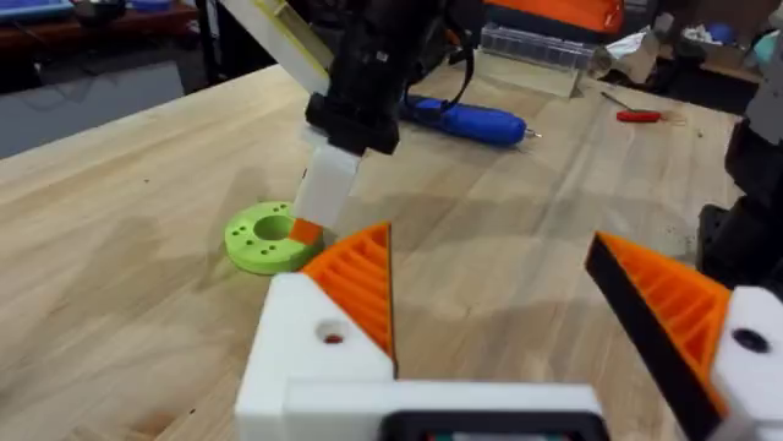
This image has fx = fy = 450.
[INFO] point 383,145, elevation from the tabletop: 141 mm
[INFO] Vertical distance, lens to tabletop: 286 mm
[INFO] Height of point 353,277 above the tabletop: 192 mm
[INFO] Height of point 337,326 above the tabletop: 198 mm
